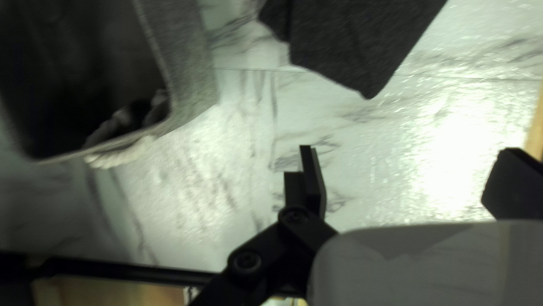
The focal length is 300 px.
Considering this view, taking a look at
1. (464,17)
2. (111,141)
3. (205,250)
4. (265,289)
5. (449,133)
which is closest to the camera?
(265,289)

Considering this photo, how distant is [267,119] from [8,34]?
32.2 cm

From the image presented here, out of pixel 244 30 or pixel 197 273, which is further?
pixel 197 273

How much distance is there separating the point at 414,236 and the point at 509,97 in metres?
0.390

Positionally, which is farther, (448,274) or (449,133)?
(449,133)

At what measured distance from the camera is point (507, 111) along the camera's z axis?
0.366 meters

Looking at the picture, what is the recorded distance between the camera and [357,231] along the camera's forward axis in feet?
0.250

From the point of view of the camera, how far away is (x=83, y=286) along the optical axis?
523mm

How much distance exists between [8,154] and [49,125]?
0.174 m

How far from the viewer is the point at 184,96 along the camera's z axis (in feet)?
1.008

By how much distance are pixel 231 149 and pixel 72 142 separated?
199 mm

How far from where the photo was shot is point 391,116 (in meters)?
0.386

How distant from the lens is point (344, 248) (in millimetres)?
73

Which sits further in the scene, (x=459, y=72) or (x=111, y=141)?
(x=459, y=72)

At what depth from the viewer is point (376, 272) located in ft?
0.217

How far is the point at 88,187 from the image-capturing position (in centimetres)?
47.1

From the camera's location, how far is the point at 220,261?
1.576 ft

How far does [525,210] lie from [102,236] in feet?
1.773

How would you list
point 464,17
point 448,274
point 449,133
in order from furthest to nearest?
point 449,133 > point 464,17 > point 448,274

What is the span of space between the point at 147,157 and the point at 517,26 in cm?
49.1

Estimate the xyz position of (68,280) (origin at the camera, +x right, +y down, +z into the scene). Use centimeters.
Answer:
(-35.1, 20.7, 52.3)

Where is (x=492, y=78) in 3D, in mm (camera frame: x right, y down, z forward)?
(258, -96, 358)

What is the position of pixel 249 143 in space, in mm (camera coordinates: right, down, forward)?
(-33, -23, 421)
